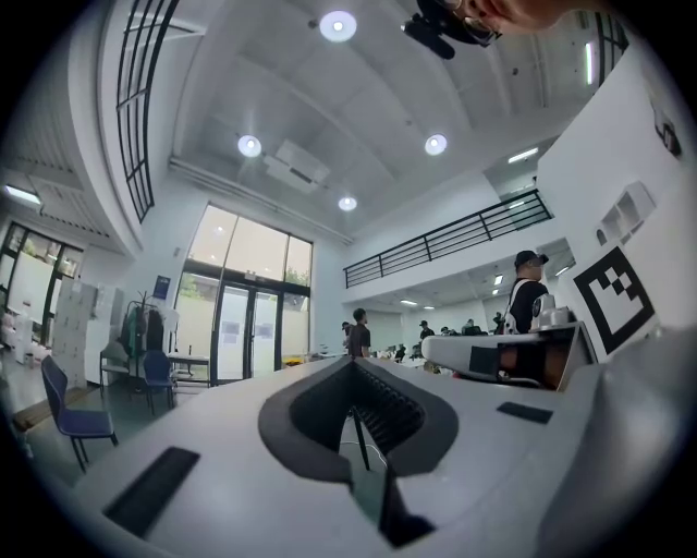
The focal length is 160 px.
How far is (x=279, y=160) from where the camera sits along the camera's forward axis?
3.68 meters

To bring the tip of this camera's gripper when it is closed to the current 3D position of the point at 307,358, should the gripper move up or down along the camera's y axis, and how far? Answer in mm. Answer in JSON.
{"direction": "down", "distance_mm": 2247}

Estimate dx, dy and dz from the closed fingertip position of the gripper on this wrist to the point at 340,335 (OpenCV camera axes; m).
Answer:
(-0.402, 1.989, 5.303)

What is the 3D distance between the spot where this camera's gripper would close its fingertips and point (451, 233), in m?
4.82

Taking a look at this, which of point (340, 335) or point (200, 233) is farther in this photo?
point (340, 335)

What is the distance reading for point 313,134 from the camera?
363.3 centimetres

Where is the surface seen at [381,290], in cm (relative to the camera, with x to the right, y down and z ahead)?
(91.6, 45.8, 496.3)

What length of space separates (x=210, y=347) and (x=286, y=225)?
4.21m

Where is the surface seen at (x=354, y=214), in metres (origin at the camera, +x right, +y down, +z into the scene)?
(0.108, -2.524, 6.495)

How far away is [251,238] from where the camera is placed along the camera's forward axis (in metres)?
4.39

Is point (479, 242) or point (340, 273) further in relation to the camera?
point (340, 273)

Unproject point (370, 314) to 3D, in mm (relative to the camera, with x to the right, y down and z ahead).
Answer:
(777, 1595, 6586)

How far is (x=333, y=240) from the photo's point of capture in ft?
21.41

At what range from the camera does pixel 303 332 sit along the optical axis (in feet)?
16.07

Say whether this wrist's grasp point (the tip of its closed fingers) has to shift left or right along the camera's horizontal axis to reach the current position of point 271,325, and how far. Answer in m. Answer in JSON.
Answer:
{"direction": "left", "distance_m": 2.281}

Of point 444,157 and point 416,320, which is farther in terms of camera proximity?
point 416,320

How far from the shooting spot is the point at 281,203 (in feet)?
15.77

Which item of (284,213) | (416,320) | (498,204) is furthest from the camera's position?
(416,320)

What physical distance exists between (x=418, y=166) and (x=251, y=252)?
5.83 meters

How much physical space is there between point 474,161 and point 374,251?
439.2 centimetres

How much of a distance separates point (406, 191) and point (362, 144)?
2154 mm

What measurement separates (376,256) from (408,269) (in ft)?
4.42

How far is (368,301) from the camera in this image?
20.553ft

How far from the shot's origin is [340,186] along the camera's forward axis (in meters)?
5.33

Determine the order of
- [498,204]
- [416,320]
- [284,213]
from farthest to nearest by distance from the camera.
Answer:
[416,320] > [284,213] > [498,204]

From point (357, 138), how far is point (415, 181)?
92.85 inches

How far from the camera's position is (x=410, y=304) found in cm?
633.3
